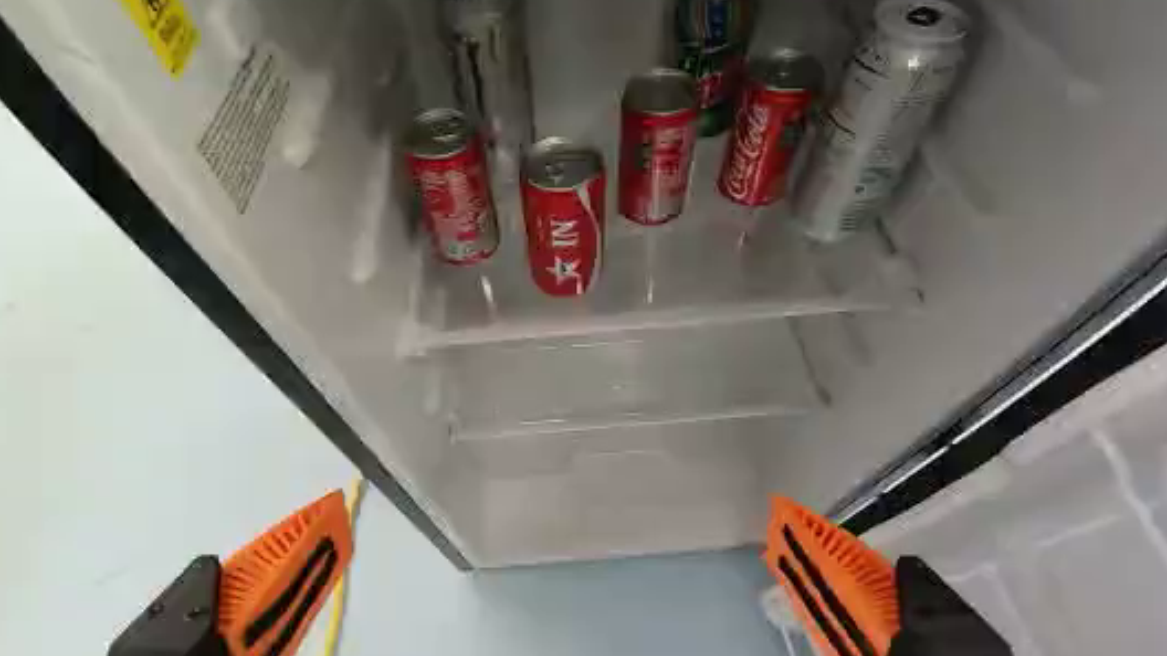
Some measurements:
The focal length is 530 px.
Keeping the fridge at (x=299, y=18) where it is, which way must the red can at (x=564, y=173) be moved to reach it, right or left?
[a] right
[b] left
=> [b]
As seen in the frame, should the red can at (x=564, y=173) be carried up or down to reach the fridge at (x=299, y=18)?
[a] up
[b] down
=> [a]
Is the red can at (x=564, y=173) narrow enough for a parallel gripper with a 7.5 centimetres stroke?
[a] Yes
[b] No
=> [a]
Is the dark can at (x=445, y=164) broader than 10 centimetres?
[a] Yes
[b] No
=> [b]
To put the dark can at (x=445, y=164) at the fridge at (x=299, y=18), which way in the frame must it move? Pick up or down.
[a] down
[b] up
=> [b]
